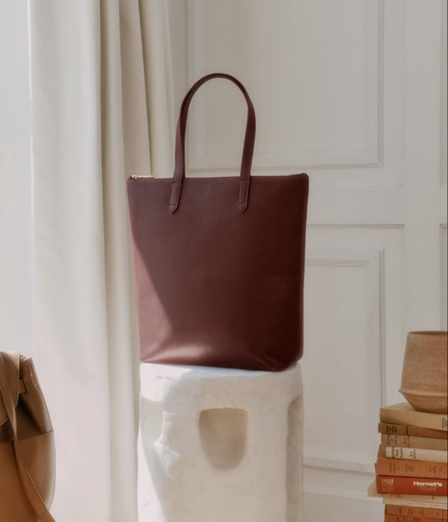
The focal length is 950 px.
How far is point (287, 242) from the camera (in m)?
1.748
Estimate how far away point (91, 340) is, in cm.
199.3
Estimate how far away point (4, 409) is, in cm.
167.3
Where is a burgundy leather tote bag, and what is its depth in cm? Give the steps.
Location: (219, 263)
Edge pixels: (207, 76), (227, 365)
Size in the image = sqrt((227 - 207)**2 + (365 - 76)**2) = 290 px
Real size ~ 54.3 cm
Distance from the camera = focal length * real size / size in the image = 950 * 54.3 / 290 = 177.9 cm
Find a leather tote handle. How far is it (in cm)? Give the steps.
Location: (182, 137)
Edge pixels: (173, 212), (227, 74)
Size in the image = sqrt((227 - 173)**2 + (212 - 74)**2) = 148 px
Real size ~ 28.3 cm
Distance from the camera = focal length * real size / size in the image = 950 * 28.3 / 148 = 181.7 cm
